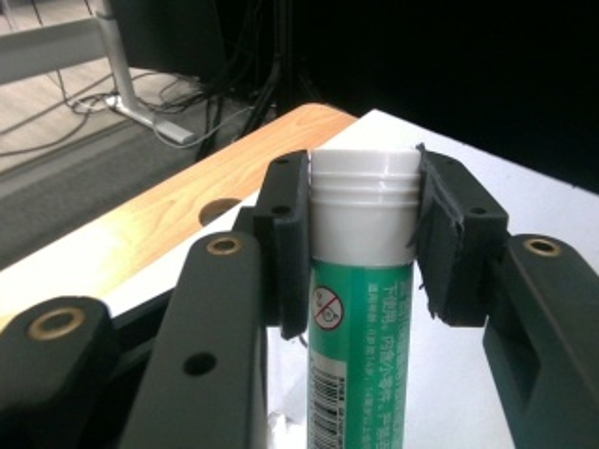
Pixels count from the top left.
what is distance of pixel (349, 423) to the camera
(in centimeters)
9.4
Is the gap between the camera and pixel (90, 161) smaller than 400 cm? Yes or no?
Yes.
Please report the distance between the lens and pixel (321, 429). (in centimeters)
9.7
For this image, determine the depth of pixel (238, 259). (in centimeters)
7.7
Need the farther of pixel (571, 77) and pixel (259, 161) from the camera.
pixel (571, 77)
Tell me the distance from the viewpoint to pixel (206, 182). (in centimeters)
42.3
